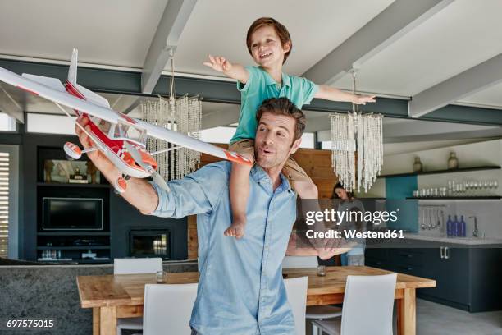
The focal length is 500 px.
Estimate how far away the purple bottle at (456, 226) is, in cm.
755.1
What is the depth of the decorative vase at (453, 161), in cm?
781.2
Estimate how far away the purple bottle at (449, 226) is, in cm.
765.0
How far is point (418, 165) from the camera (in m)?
8.680
